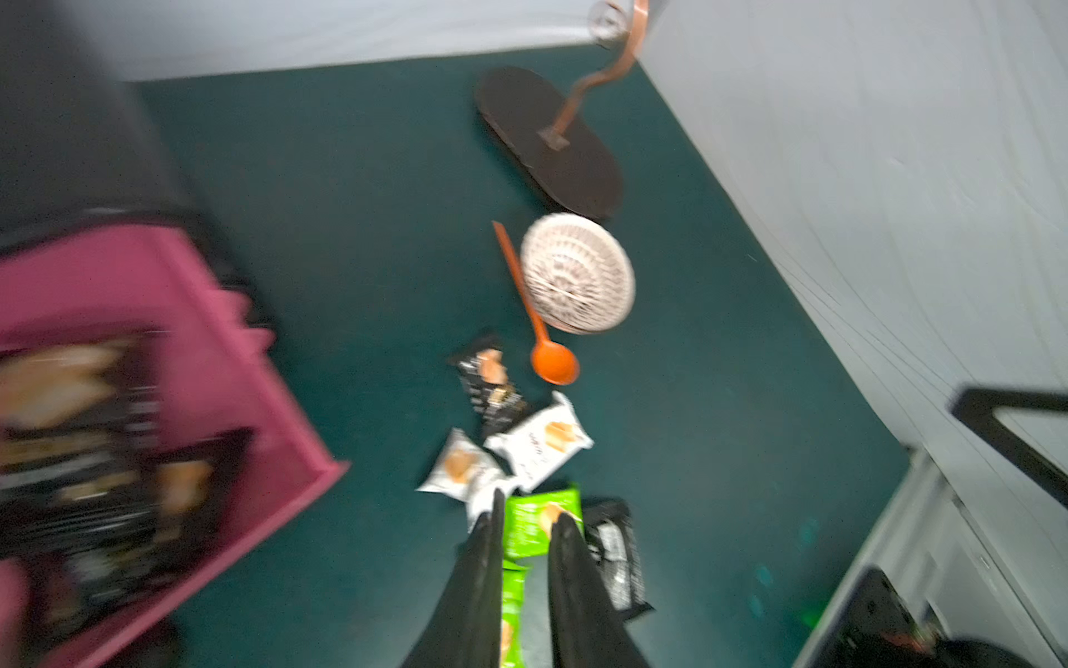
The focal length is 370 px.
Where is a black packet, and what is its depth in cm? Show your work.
Pixel: (498, 402)
Edge pixels: (469, 344), (509, 429)
Apparent span = sqrt((509 - 469)^2 + (429 - 344)^2) = 94 px
Actual span: about 7.9 cm
Depth = focal length * actual span / apparent span = 370 * 7.9 / 94 = 31.1 cm
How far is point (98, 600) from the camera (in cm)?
16.4
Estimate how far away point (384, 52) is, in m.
0.411
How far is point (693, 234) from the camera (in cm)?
50.2
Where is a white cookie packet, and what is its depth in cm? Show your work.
Pixel: (543, 441)
Edge pixels: (510, 464), (575, 415)
Apparent span = sqrt((575 - 510)^2 + (464 - 415)^2) = 81 px
Actual span: about 7.2 cm
Depth = focal length * actual span / apparent span = 370 * 7.2 / 81 = 32.9 cm
